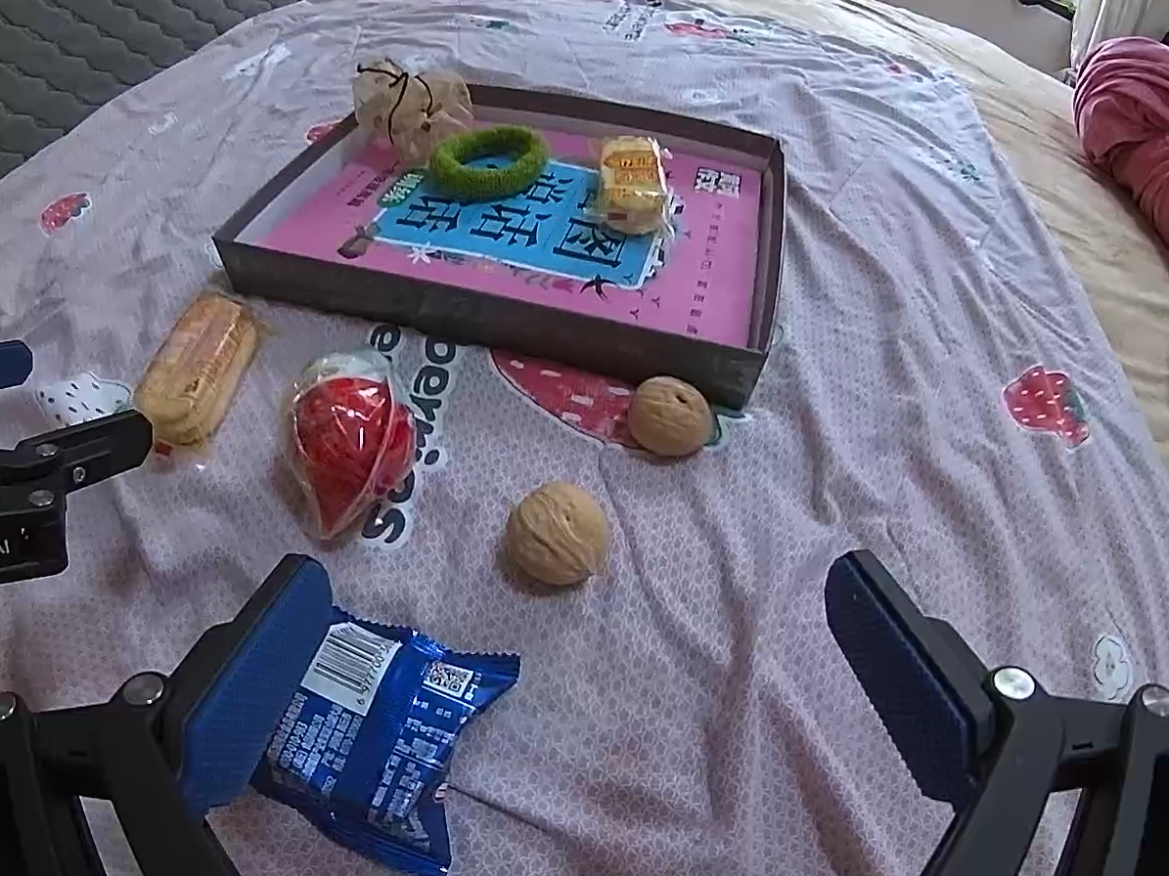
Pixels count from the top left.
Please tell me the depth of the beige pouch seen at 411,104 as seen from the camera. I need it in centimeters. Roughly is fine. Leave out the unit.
36
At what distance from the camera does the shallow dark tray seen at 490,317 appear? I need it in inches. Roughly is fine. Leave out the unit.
11
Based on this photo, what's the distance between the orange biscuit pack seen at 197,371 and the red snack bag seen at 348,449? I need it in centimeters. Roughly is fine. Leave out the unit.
10
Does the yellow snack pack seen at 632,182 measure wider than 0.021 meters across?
Yes.
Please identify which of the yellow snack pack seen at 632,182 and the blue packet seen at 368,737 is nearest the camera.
blue packet
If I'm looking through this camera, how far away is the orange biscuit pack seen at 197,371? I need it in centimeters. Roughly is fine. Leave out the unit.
22
